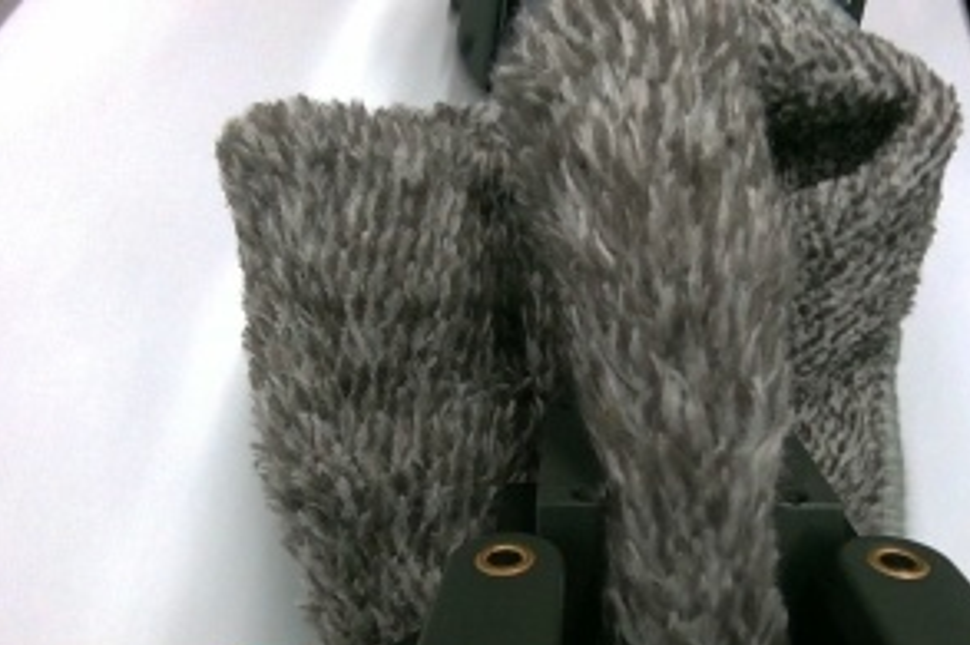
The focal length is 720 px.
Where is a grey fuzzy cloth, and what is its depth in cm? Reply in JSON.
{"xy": [630, 239], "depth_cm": 7.5}
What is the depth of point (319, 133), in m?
0.096
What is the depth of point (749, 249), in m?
0.075
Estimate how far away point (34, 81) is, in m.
0.186
